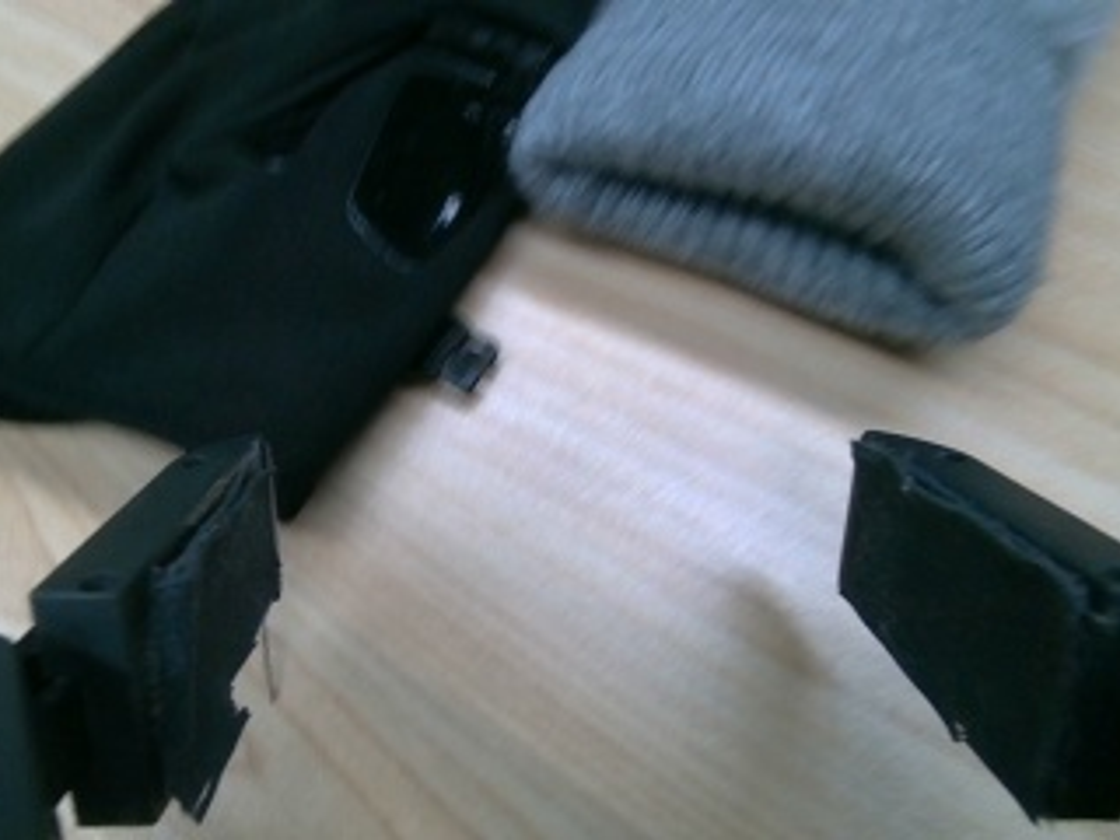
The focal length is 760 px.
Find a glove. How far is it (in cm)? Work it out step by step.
Pixel: (806, 145)
Edges: (516, 173), (1055, 173)
Size in the image = 1055 − 516 = 539 px
Physical size ≈ 8.3 cm
Depth = focal length × physical size / size in the image = 760 × 8.3 / 539 = 11.7 cm
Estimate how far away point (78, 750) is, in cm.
6.2
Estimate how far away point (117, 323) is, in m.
0.121
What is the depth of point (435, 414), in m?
0.130
